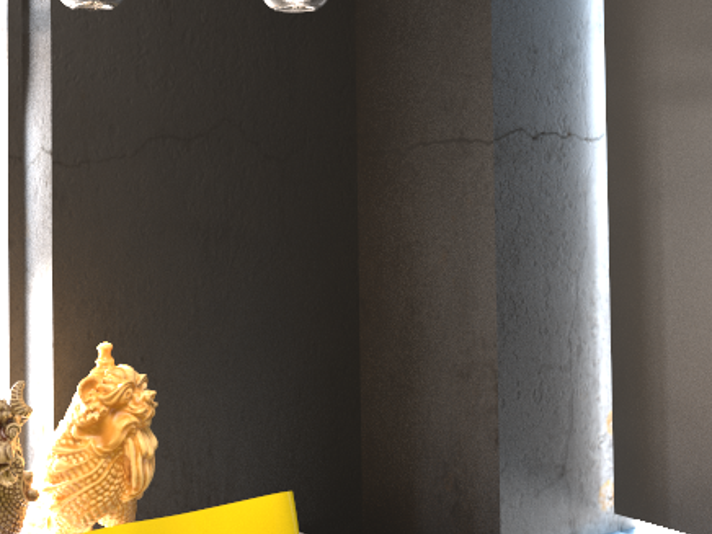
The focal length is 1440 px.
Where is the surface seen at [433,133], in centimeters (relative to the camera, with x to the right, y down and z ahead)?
(24, -42, 451)

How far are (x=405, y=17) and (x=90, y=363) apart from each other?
146 cm

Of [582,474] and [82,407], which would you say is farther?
[582,474]

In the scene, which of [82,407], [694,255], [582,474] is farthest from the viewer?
[582,474]

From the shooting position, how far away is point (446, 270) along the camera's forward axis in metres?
4.50

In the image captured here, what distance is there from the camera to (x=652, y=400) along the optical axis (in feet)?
14.6

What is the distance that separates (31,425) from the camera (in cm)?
438

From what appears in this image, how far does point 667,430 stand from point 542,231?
68 centimetres

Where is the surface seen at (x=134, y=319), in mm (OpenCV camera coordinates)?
(-669, 157, 4387)

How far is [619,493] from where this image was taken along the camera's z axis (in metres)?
4.58

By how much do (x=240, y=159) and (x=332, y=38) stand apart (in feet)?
1.76

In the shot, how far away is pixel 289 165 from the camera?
468cm

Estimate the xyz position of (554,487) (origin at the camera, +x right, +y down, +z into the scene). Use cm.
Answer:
(59, 65, 450)

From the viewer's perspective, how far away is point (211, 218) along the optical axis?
4522 mm

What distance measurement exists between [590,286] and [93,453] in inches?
64.4

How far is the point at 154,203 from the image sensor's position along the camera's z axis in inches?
173

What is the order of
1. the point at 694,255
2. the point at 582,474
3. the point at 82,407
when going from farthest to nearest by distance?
1. the point at 582,474
2. the point at 694,255
3. the point at 82,407

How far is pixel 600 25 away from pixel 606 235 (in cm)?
66

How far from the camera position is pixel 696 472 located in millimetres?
4332

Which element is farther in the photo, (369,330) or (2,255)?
(369,330)

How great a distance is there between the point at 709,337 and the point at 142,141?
1.75 m

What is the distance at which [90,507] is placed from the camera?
12.6ft

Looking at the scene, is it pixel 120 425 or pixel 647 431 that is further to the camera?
pixel 647 431
